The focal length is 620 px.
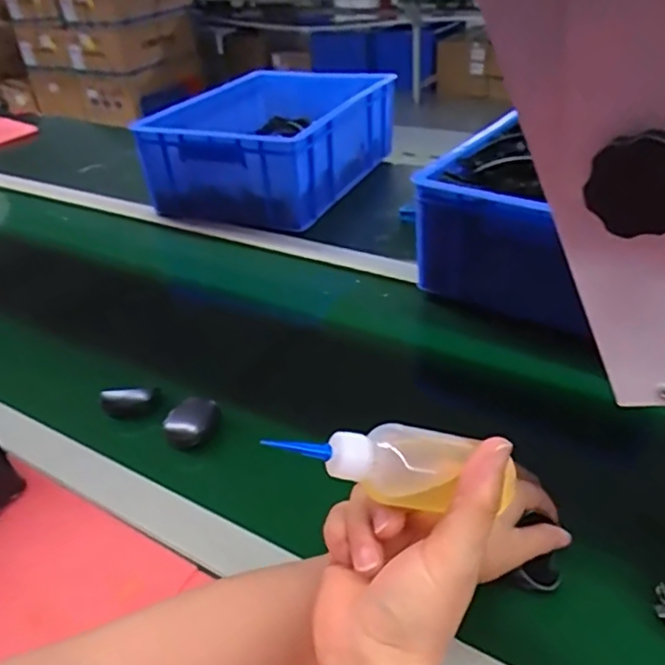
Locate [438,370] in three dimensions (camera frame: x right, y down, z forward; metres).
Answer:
(0.135, 0.048, 0.786)

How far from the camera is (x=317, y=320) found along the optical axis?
860 millimetres

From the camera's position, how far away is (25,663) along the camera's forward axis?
10.66 inches

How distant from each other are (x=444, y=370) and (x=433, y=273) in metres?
0.126

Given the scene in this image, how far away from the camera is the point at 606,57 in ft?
0.718

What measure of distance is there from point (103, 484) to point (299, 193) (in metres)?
0.533

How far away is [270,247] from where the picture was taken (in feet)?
2.766

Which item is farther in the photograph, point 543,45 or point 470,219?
point 470,219

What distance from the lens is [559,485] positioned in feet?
2.484

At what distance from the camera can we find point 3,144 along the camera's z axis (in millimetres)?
1220

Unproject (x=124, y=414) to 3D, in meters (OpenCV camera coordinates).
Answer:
(-0.207, 0.081, 0.612)

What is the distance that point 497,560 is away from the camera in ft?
1.326

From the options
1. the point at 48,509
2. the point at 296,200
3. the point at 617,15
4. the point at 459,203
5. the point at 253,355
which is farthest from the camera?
the point at 253,355

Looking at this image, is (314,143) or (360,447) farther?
(314,143)

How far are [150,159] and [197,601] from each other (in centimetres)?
83.1

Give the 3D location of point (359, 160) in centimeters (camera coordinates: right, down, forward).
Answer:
(4.8, -30.2, 108.1)

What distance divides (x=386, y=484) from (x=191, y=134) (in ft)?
2.569

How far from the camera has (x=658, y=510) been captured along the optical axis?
28.33 inches

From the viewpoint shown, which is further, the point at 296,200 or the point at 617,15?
the point at 296,200

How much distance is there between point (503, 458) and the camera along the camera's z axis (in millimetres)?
262

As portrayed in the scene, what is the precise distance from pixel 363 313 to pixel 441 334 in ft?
0.352

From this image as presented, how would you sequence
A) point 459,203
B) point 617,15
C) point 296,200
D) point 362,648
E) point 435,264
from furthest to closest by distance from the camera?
point 296,200, point 435,264, point 459,203, point 362,648, point 617,15

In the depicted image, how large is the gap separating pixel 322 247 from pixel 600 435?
1.393ft
